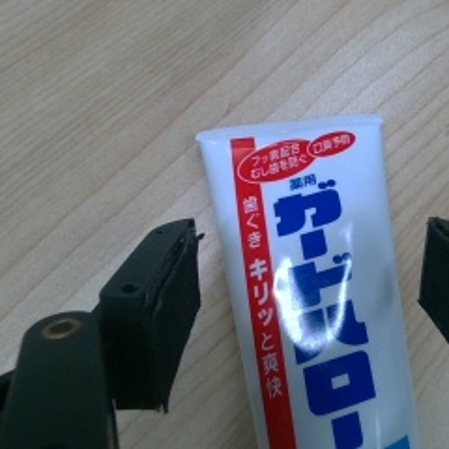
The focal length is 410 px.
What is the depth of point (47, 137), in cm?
14.0
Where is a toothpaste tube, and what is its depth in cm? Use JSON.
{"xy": [294, 173], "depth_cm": 12.2}
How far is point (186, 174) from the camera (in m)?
0.139
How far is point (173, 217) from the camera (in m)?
0.137
